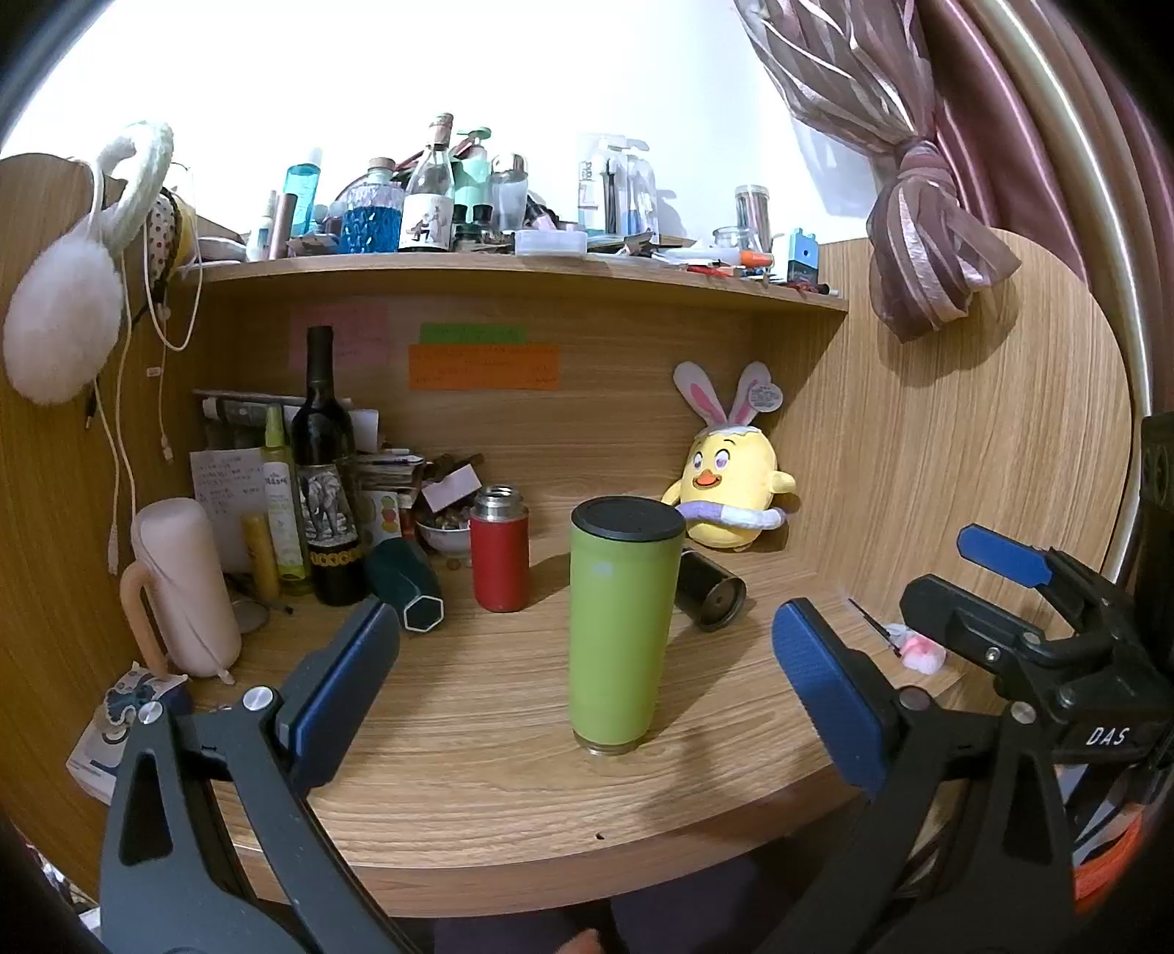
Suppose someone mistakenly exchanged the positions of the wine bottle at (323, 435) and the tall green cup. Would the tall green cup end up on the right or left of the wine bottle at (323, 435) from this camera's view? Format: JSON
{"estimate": "left"}

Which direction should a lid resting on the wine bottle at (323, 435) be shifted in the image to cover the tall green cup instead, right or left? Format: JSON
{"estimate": "right"}

